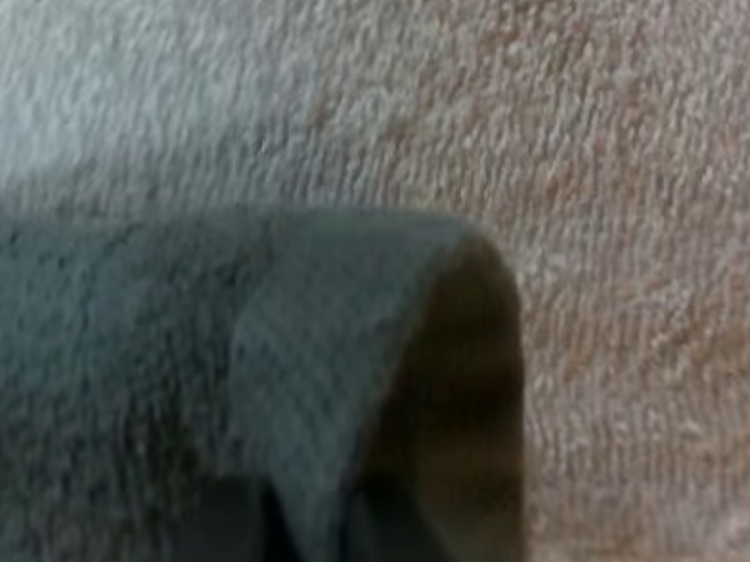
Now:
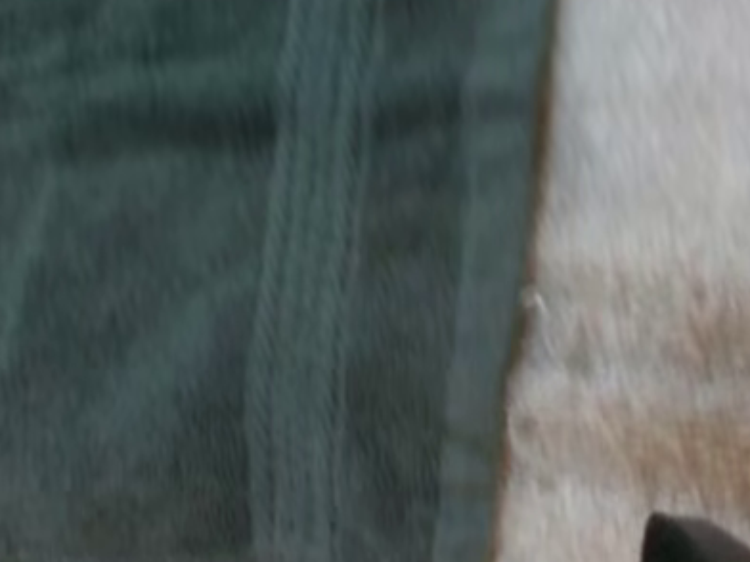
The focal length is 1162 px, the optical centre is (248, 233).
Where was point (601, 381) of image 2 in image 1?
out of view
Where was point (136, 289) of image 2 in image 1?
out of view
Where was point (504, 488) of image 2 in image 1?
out of view
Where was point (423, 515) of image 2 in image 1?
out of view
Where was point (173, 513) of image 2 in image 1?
out of view
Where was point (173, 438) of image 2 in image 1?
out of view
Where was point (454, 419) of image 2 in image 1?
out of view
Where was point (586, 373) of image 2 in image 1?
out of view
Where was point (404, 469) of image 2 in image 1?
out of view
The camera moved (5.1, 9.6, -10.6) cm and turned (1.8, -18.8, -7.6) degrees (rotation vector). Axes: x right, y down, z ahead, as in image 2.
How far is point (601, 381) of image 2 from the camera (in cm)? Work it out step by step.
Same point in image 1: out of view, so can't triangulate
Estimated depth ≈ 29.1 cm
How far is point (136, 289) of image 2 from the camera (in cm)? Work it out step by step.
Same point in image 1: out of view, so can't triangulate
Estimated depth ≈ 34.9 cm
